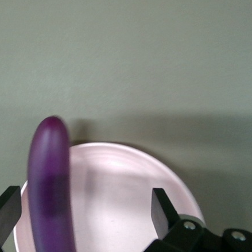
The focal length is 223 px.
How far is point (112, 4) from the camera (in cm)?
23.7
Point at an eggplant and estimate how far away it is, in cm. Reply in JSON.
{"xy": [51, 183], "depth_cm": 18.9}
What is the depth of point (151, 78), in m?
0.23
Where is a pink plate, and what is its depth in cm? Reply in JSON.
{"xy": [116, 189], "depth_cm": 24.1}
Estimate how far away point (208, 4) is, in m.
0.22
